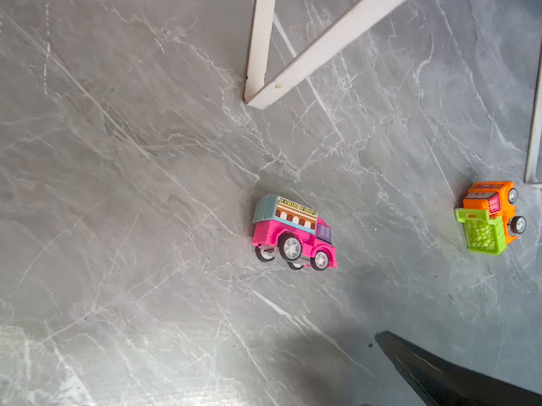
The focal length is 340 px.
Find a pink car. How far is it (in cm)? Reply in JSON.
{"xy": [293, 235], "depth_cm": 18.8}
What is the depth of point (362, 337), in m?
0.245
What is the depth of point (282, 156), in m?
0.215
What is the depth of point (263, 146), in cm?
21.0
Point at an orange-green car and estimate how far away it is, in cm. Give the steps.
Position in the image: (489, 216)
Edge pixels: (479, 182), (500, 253)
Apparent size = sqrt((500 - 479)^2 + (253 - 182)^2) = 74 px
Real size ≈ 5.4 cm
Depth = focal length * real size / apparent size = 340 * 5.4 / 74 = 24.8 cm
